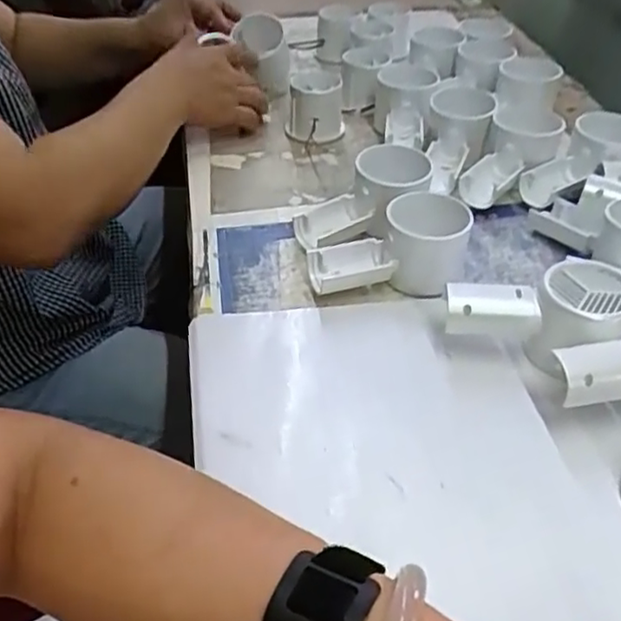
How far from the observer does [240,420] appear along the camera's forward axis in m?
0.38

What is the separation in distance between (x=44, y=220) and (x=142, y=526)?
0.889 feet

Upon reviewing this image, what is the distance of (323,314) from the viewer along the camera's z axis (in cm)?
45.4

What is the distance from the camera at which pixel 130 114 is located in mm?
496

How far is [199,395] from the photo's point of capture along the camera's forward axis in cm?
39.1

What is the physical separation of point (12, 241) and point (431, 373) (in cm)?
30.8

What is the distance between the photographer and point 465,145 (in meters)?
0.58

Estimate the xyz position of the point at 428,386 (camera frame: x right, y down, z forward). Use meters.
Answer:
(0.072, 0.047, 0.401)

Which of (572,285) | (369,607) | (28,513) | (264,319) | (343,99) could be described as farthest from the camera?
(343,99)

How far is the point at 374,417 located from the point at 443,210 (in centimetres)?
17.0

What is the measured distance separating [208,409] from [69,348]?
0.31 metres

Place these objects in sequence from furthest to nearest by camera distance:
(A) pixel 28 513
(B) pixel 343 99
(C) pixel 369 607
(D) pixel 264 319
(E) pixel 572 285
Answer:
(B) pixel 343 99
(D) pixel 264 319
(E) pixel 572 285
(A) pixel 28 513
(C) pixel 369 607

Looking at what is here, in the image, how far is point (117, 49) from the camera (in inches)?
27.82

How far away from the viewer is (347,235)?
0.49 metres

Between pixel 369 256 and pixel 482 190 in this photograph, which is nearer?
pixel 369 256

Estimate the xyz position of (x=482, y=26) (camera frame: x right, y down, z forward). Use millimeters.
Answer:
(184, -304, 711)

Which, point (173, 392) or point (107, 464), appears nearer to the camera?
point (107, 464)

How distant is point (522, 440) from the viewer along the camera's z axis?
0.37m

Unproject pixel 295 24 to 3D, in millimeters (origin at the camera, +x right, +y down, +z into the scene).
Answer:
(-20, -366, 848)

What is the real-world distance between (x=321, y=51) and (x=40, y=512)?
0.65 m

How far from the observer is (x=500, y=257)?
51.0 cm

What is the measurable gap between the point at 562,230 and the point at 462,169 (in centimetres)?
10.0

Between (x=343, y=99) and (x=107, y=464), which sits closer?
(x=107, y=464)
